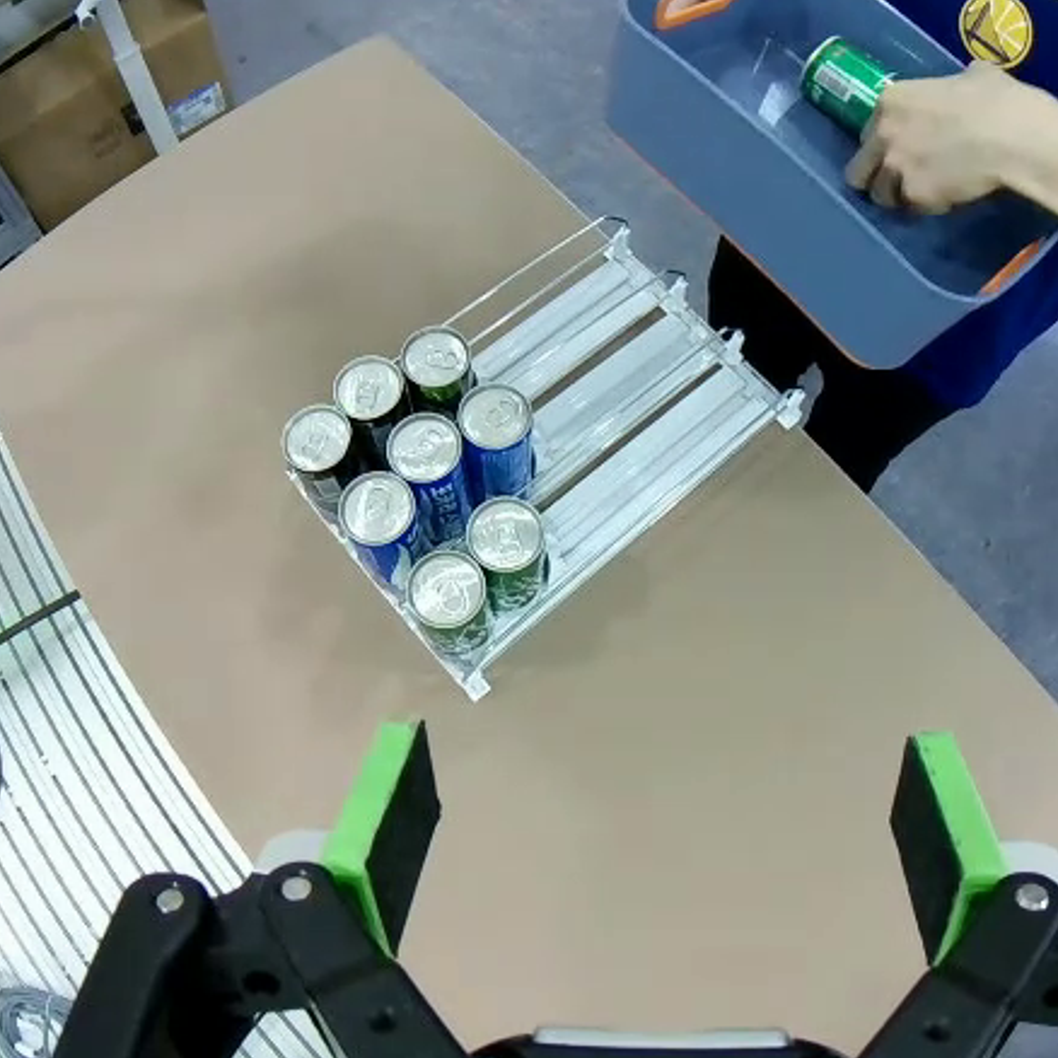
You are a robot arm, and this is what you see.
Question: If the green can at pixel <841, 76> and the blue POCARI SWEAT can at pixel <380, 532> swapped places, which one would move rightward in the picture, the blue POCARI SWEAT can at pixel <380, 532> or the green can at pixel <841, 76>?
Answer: the blue POCARI SWEAT can

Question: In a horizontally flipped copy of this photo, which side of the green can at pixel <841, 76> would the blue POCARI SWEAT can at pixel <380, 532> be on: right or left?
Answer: right

